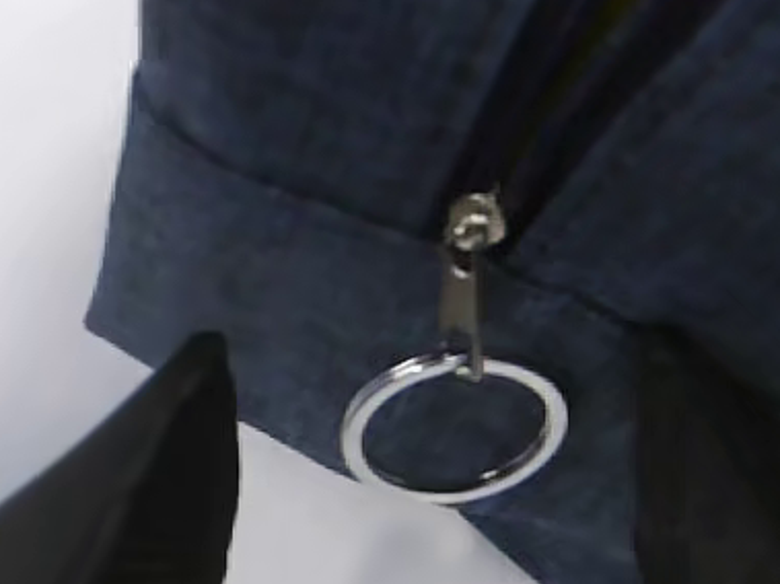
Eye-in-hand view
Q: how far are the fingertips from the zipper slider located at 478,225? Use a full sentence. The distance separating the zipper slider located at 478,225 from the fingertips is 0.022 meters.
